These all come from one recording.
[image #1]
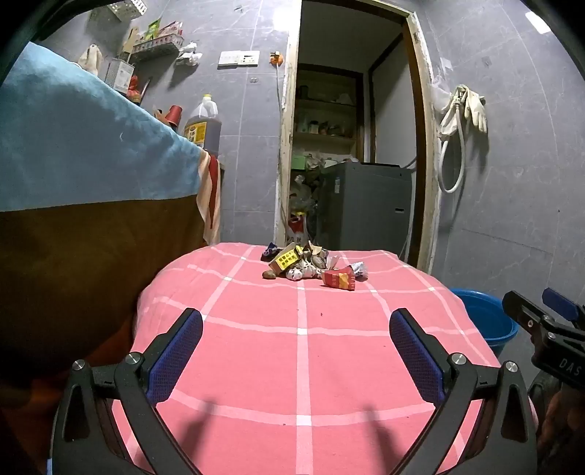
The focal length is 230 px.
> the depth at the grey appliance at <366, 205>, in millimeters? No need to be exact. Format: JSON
{"result_mm": 1248}
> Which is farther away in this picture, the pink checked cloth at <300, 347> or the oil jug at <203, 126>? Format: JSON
{"result": "oil jug"}
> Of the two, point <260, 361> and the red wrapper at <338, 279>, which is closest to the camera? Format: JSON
{"result": "point <260, 361>"}
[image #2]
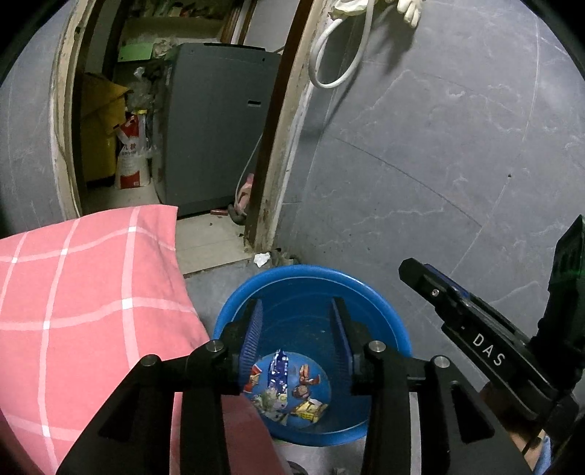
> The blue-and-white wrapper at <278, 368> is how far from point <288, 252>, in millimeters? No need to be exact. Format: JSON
{"result_mm": 620}
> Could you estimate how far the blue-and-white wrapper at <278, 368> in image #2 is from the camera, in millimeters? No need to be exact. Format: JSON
{"result_mm": 463}
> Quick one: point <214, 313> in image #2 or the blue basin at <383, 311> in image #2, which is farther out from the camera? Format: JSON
{"result": "point <214, 313> in image #2"}
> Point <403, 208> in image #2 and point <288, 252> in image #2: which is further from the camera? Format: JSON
{"result": "point <288, 252> in image #2"}
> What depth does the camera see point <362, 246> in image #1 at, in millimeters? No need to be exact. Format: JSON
{"result_mm": 1299}
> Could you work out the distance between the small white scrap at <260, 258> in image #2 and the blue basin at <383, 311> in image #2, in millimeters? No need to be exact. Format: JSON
{"result_mm": 683}
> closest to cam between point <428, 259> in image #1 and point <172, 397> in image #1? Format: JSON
{"result": "point <172, 397> in image #1"}
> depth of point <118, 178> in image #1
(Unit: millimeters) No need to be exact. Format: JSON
{"result_mm": 193}
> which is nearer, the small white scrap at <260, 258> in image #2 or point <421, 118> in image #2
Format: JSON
{"result": "point <421, 118> in image #2"}
